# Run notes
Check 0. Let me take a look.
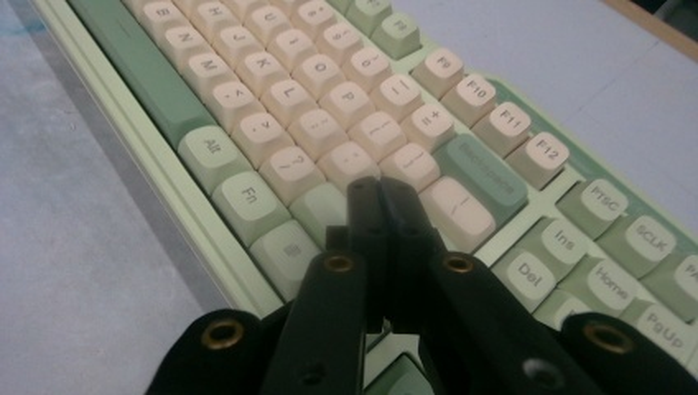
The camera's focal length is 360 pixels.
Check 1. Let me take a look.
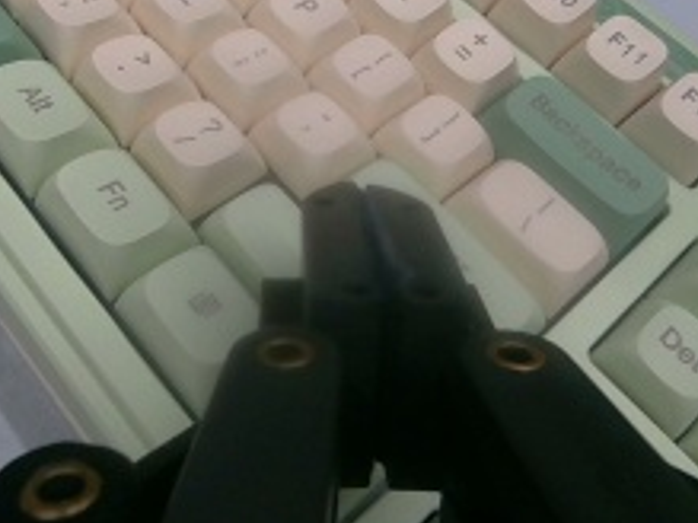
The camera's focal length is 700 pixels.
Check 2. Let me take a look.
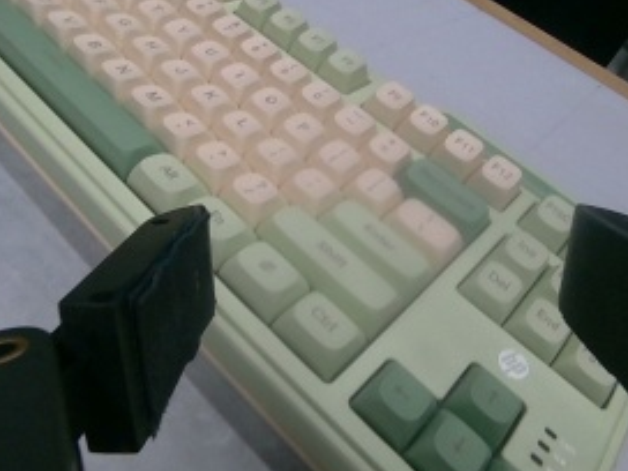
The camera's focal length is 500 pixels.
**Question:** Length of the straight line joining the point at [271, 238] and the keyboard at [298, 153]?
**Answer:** 4.4 cm.

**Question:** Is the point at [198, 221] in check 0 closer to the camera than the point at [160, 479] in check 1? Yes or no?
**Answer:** No.

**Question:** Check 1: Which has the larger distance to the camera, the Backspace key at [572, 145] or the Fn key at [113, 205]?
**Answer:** The Backspace key.

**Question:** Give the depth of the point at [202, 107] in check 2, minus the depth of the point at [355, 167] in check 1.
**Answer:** 6.9 cm.

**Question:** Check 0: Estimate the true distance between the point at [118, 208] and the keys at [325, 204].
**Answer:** 8.1 cm.

